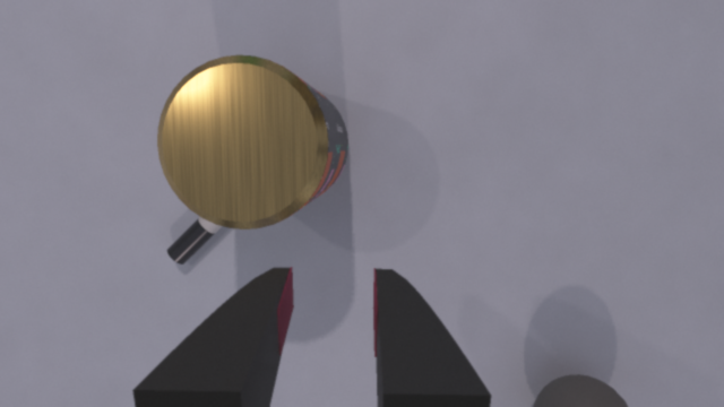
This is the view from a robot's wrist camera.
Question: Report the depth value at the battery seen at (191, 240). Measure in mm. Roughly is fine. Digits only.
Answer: 318

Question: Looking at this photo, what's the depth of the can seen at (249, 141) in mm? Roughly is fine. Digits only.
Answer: 213

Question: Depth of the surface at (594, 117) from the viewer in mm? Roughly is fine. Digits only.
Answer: 310

